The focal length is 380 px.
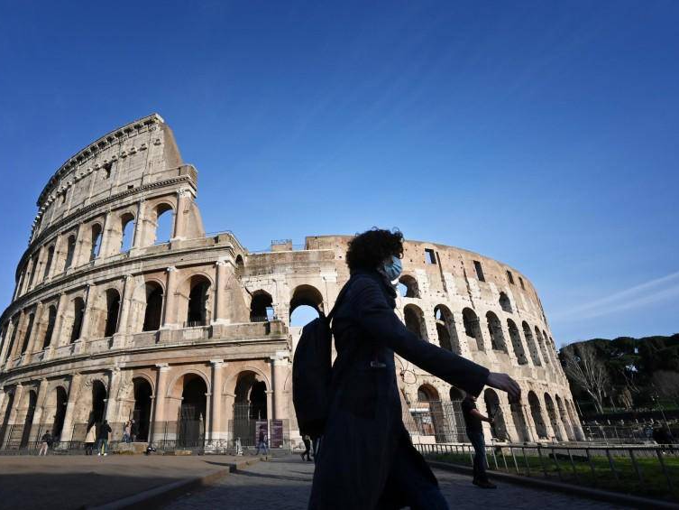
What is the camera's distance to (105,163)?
2494cm

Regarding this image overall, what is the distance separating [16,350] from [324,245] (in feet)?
64.4

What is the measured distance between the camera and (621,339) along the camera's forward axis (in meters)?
47.0

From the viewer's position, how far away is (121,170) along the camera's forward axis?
2373 cm

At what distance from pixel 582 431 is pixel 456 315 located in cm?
1566

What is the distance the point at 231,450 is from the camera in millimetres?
14817

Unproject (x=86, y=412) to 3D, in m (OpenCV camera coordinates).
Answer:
(-11.76, 7.29, 17.71)

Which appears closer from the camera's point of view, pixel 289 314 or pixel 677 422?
pixel 289 314

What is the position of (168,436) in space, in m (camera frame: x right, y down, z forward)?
(-6.97, 7.39, 15.52)

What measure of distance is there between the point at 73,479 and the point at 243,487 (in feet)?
7.75

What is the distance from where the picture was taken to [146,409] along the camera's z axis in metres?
19.0

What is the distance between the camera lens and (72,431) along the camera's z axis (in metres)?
17.0

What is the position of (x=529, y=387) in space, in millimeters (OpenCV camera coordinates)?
(12310, 8583, 24557)

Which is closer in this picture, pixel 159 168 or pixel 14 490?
pixel 14 490

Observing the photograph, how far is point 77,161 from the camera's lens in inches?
1083

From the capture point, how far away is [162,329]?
57.8 ft

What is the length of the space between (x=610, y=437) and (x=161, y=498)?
99.5 feet

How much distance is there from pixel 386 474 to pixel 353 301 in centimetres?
68

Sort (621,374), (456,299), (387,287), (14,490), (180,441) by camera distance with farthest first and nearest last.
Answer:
1. (621,374)
2. (456,299)
3. (180,441)
4. (14,490)
5. (387,287)

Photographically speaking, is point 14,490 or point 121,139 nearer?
point 14,490

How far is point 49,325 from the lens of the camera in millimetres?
22581

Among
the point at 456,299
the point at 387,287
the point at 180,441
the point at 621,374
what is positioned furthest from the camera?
the point at 621,374

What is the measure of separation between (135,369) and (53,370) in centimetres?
532
